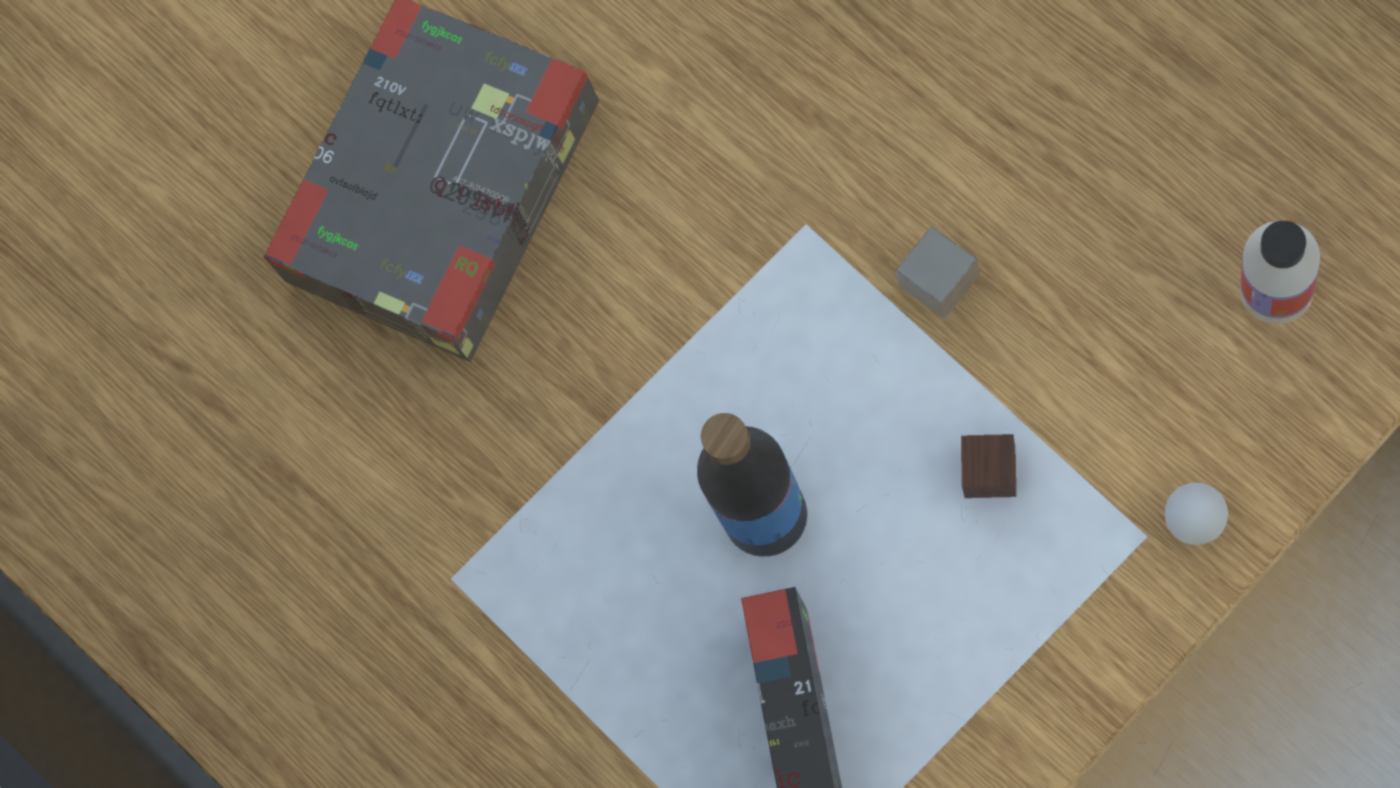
For this image, is the cube near (x=988, y=466) less than 3 ft away from the camera?
No.

Estimate the camera's range to the ball near (x=1196, y=513). Use feet.
7.1 ft.

How far off is the spot at pixel (x=563, y=119) from whoever took this picture? Use feet.
7.5 ft.

What's the distance to the spot at pixel (x=77, y=52) from the camera position? Use feet.
7.9 ft.

Let me know the depth of the bottle near (x=1279, y=272). Use feet.
7.0 ft.

how far the ball near (x=1196, y=513) from the cube near (x=988, y=466)
Use feet.
0.5 ft.

Less than 3 ft from the camera: is that where the spot at pixel (x=973, y=415) is?
No.

I'm wondering how far the bottle near (x=1279, y=272) is from the spot at pixel (x=973, y=415). Use feet.
0.8 ft.

